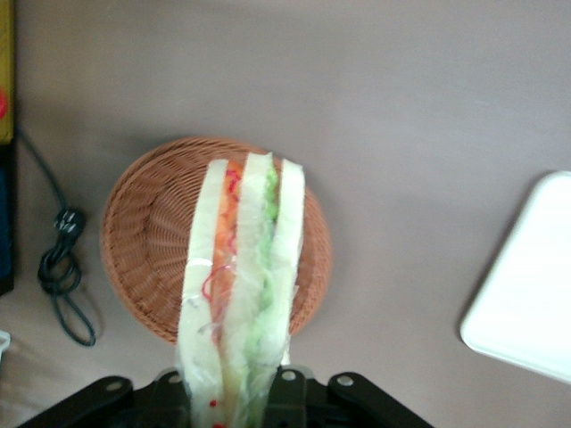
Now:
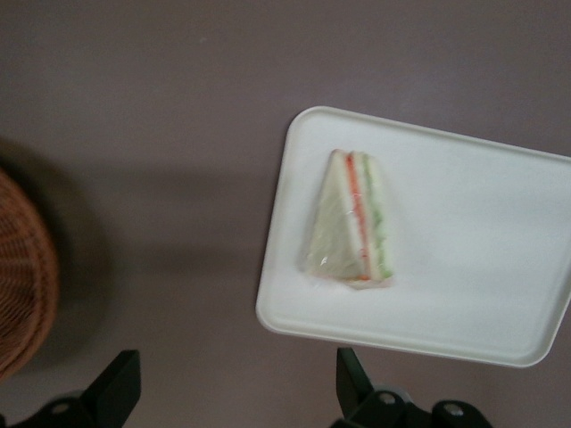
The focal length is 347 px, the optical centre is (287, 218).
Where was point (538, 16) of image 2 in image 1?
out of view
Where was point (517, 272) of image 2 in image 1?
out of view
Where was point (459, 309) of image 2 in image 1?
out of view
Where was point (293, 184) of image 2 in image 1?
[521, 227]
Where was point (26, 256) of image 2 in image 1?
hidden
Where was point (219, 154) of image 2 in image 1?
[464, 194]
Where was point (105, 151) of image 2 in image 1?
[369, 177]
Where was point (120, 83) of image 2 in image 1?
[398, 124]
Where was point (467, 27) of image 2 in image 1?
out of view
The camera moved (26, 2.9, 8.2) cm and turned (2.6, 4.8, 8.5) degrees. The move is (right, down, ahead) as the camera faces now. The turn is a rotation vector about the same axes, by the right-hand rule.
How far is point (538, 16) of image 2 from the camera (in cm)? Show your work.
Same point in image 1: out of view, so can't triangulate
Depth ≈ 35.9 cm
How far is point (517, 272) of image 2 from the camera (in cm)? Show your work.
Same point in image 1: out of view, so can't triangulate
Depth ≈ 42.0 cm
